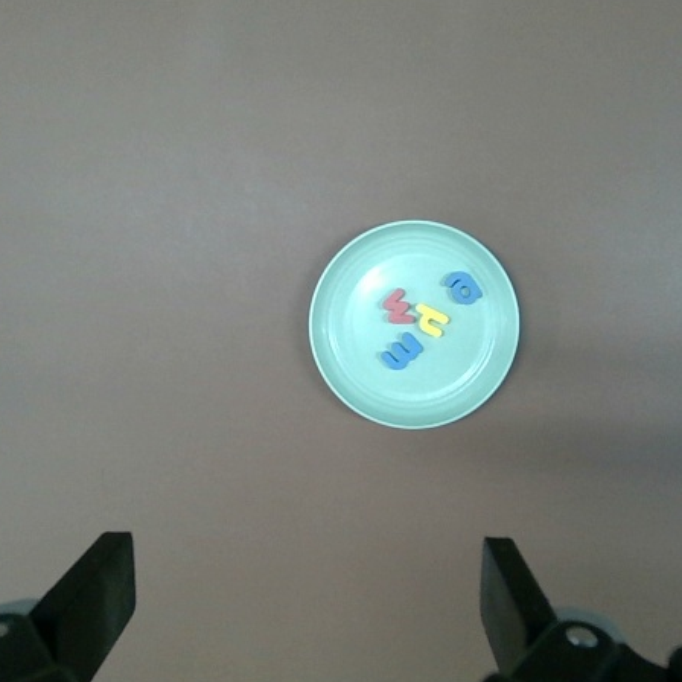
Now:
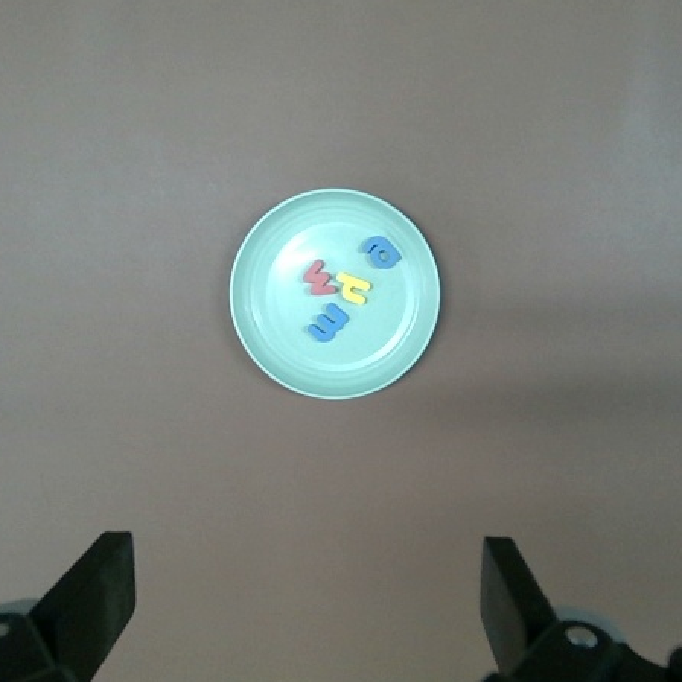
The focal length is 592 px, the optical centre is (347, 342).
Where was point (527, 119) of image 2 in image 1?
[624, 170]
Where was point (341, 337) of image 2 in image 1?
[413, 367]
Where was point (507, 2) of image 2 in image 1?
[617, 54]
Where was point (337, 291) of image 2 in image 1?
[414, 321]
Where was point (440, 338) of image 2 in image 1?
[512, 379]
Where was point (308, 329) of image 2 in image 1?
[381, 355]
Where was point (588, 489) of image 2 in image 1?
[647, 549]
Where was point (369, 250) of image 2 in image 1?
[451, 284]
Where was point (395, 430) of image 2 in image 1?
[455, 465]
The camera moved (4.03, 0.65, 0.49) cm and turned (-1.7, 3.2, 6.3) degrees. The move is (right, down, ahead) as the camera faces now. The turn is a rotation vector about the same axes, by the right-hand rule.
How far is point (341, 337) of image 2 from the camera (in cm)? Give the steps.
In image 1: (413, 367)
Lens distortion: small
Without the rotation = (413, 367) rotated by (1.7, -3.2, -6.3) degrees = (381, 344)
Shift in x = 381 - 341 = 40 px
Pixels from centre = 381 - 347 = 34 px
Depth = (focal length · move right - pixels from centre · move ahead) / shift = (592 · 4.03 - 34 · 0.49) / 40 = (2385.76 - 16.66) / 40 = 2369.1 / 40 = 59.2 cm
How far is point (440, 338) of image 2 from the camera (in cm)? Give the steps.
In image 1: (512, 379)
Lens distortion: small
Without the rotation = (512, 379) rotated by (1.7, -3.2, -6.3) degrees = (479, 345)
Shift in x = 479 - 440 = 39 px
Pixels from centre = 479 - 347 = 132 px
Depth = (focal length · move right - pixels from centre · move ahead) / shift = (592 · 4.03 - 132 · 0.49) / 39 = (2385.76 - 64.68) / 39 = 2321.08 / 39 = 59.5 cm
